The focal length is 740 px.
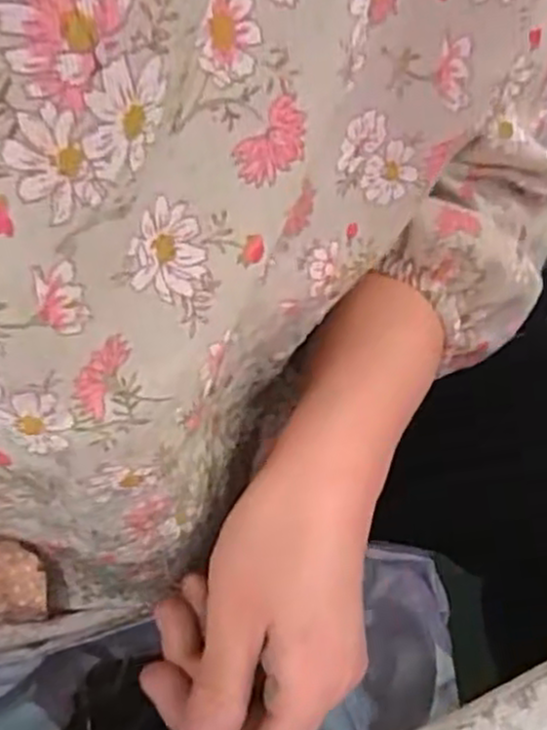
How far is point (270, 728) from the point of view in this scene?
220mm

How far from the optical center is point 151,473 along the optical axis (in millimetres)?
207

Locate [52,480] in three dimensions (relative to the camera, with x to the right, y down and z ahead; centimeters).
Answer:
(-5.6, 3.1, 19.7)

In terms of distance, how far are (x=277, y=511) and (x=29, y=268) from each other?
119mm

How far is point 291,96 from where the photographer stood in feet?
0.60

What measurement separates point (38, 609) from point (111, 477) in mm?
163

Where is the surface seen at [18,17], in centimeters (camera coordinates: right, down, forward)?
(-3.7, -5.0, 12.8)

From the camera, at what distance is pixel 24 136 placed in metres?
0.14

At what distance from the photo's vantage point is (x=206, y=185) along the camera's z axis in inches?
7.16

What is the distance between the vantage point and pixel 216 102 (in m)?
0.18

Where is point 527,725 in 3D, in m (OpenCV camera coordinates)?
(0.095, 0.135, 0.247)

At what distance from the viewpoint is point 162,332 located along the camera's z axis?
188mm

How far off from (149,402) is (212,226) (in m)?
0.04

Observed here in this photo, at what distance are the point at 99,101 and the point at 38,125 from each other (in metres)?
0.01

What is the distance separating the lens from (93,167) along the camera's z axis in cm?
14.5

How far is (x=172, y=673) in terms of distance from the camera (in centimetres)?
25.1
